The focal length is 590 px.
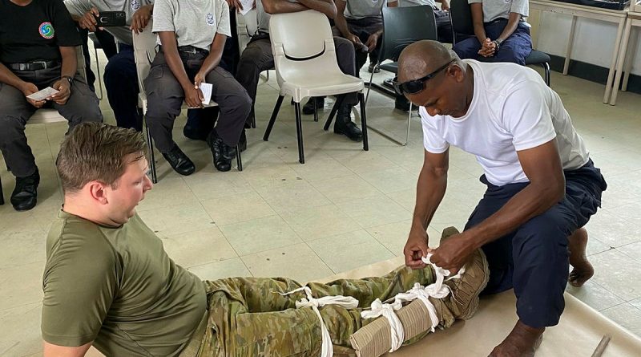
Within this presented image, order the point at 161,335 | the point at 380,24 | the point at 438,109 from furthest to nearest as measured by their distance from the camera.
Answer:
the point at 380,24 → the point at 438,109 → the point at 161,335

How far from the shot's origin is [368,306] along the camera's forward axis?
5.90 feet

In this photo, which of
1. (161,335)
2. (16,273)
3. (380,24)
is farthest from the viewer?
(380,24)

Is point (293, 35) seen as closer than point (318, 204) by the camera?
No

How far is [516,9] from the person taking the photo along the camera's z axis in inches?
156

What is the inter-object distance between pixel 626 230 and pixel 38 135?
3.33m

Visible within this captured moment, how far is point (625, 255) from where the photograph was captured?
2.37m

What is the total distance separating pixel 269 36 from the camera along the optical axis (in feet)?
12.0

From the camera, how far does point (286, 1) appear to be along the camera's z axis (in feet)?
11.7

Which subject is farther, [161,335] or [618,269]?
[618,269]

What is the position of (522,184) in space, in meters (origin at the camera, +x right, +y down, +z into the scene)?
(0.62, 0.02, 1.81)

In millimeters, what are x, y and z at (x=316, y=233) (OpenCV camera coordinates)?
(-19, 237, 2561)

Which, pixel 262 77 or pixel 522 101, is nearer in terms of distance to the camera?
pixel 522 101

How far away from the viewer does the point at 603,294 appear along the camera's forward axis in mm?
2123

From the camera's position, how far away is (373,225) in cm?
263

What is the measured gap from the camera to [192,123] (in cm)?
371

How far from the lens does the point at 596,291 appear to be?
7.01 feet

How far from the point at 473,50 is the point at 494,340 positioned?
269 cm

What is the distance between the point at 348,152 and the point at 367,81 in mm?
1689

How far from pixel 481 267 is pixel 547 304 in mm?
254

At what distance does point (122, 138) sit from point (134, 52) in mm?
2185

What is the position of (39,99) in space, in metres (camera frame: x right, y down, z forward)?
(-1.34, -0.37, 2.81)

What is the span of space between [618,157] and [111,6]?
3113 mm
